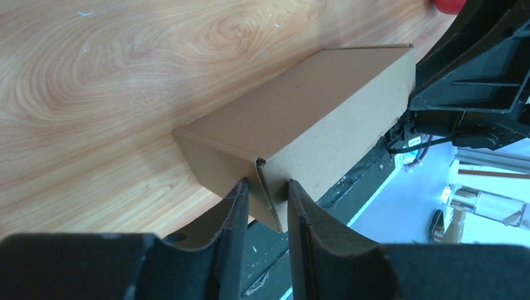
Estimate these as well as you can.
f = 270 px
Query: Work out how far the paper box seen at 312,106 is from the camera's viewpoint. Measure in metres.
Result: 0.172 metres
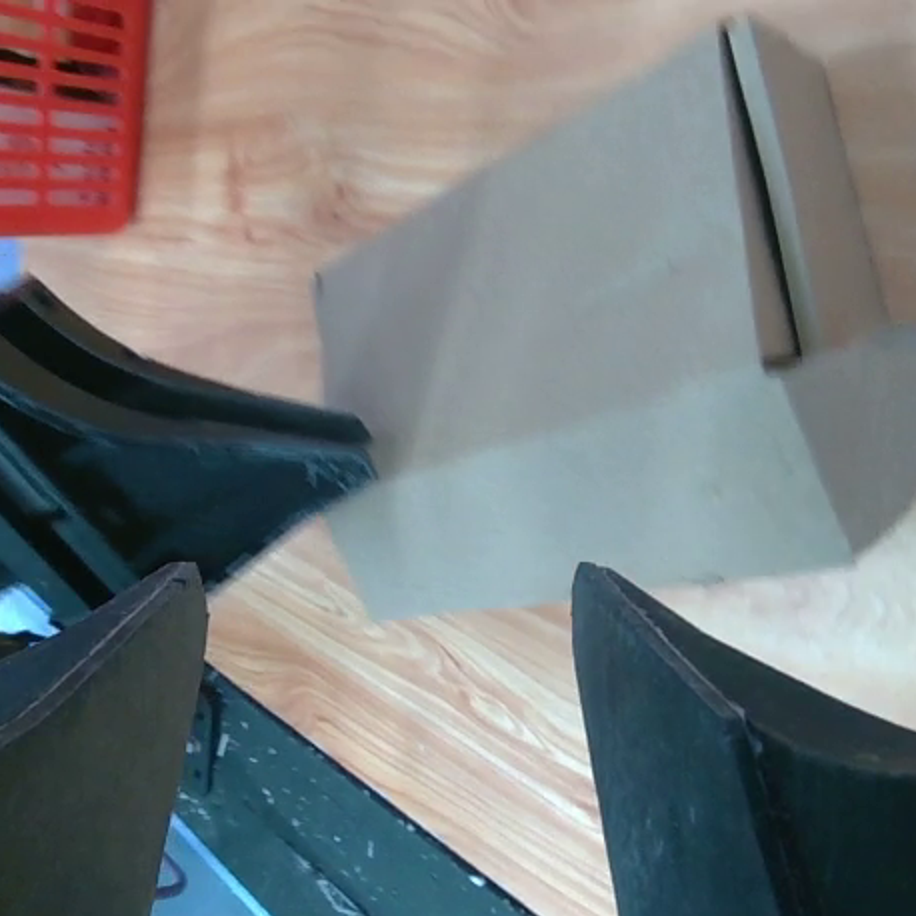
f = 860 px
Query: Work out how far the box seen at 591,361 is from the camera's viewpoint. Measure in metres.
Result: 0.229 metres
